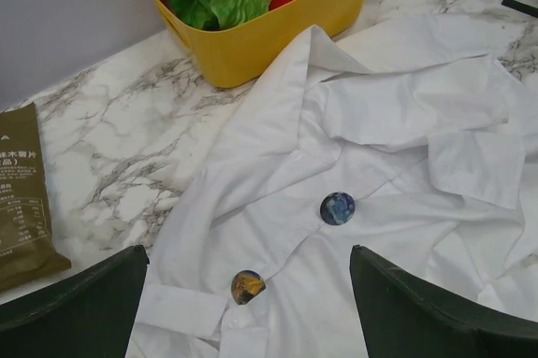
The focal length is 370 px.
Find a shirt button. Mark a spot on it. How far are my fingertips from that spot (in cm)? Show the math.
Where the fingertips would meet: pixel (245, 255), depth ≈ 14.9 cm
Shirt button: pixel (337, 209), depth ≈ 44.2 cm
Forward = object depth − fingertip depth = 44.2 − 14.9 = 29.3 cm
Right of the fingertips ≈ 9.7 cm
Down from the fingertips ≈ -1.8 cm
Distance = √(forward² + right² + down²) = √(29.3² + 9.7² + (-1.8)²) = 30.9 cm
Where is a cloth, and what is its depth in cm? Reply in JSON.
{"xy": [399, 116], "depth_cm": 49.8}
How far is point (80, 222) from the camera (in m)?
0.466
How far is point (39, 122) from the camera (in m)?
0.530
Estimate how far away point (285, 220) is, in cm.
45.6
